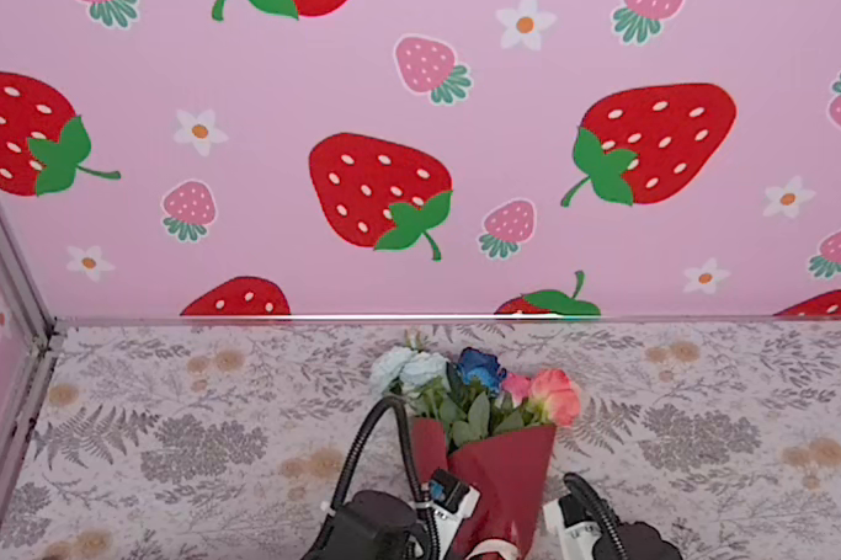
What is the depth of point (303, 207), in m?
1.143
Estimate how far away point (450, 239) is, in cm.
118.8
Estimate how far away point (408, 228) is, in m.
1.163
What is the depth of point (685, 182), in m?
1.116
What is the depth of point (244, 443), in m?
1.114
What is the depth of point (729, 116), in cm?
104.8
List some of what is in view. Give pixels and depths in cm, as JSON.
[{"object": "large pink fake rose stem", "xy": [563, 394], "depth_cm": 110.7}, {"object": "white fake flower stem", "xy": [413, 369], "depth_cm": 110.5}, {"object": "blue fake rose stem", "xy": [475, 366], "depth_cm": 110.1}]
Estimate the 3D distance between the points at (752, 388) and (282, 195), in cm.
65.6
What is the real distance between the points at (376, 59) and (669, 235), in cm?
44.3
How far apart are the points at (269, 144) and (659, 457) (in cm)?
60.7
